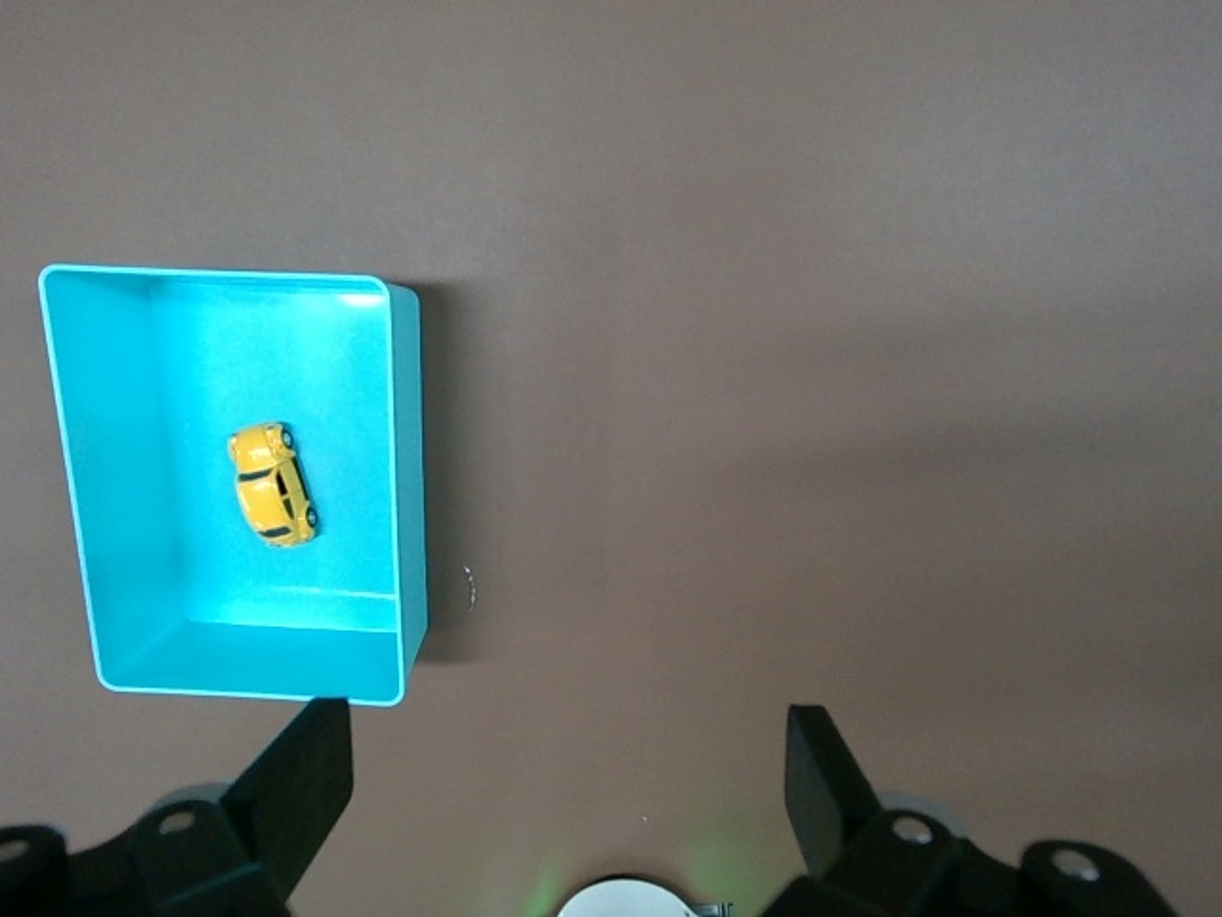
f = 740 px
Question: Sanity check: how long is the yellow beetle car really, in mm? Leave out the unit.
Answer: 102

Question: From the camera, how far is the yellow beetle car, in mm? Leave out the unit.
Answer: 598

